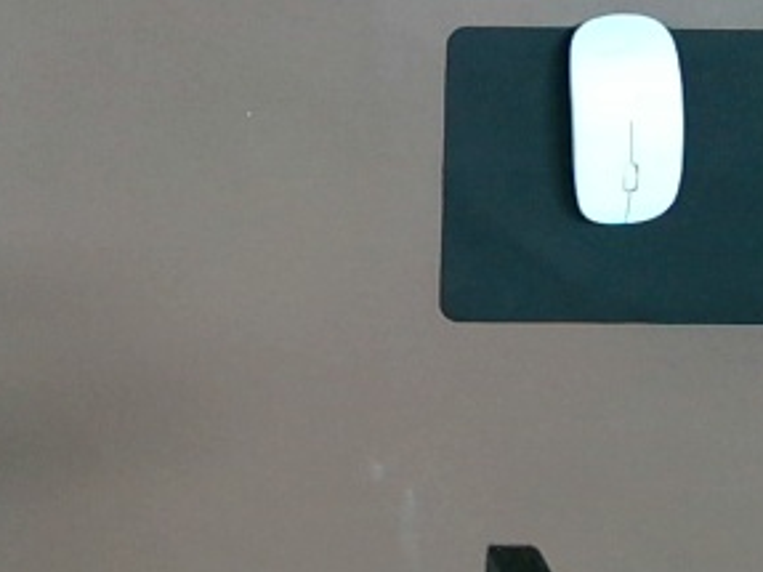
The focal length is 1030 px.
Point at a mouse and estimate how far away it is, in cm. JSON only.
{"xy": [623, 59], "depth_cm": 54.0}
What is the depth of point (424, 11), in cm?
55.6
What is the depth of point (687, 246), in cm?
56.8
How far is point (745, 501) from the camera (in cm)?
58.3
